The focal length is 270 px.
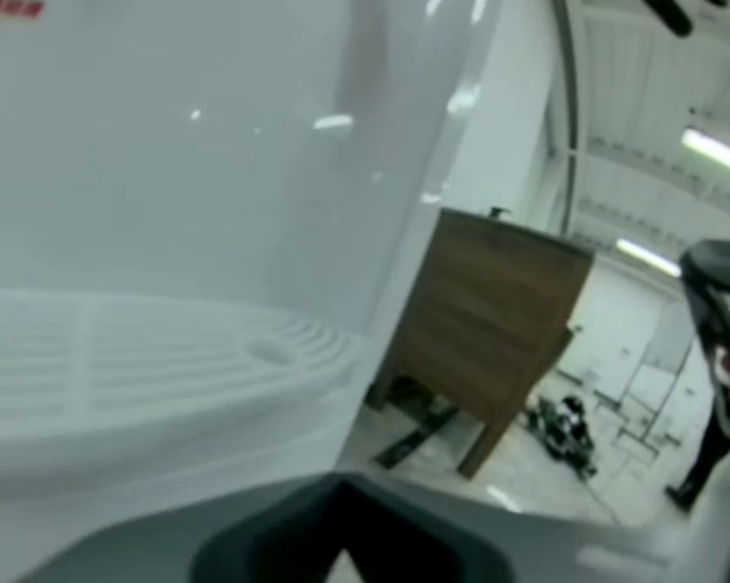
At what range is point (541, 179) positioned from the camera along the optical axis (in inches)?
114.08

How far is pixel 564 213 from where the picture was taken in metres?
4.18

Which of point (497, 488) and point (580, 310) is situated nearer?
point (497, 488)

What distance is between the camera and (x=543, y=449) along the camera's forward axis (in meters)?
1.10

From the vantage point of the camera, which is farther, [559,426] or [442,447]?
[559,426]

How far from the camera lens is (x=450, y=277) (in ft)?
2.74

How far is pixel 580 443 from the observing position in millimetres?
1118

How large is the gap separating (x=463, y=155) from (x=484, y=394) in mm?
778

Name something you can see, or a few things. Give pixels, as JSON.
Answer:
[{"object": "drip tray", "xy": [39, 358]}]

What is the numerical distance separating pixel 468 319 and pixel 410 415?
1.513ft

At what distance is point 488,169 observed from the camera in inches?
41.50

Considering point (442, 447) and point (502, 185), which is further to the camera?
point (502, 185)

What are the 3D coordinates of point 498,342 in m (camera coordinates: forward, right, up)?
(0.725, 0.387, -0.137)

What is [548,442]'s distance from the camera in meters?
1.13

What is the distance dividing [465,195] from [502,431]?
2.673 ft

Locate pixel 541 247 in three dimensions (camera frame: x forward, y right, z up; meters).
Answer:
(0.690, 0.487, 0.136)

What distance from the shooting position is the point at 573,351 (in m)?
4.91

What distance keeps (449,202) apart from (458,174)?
0.10 metres
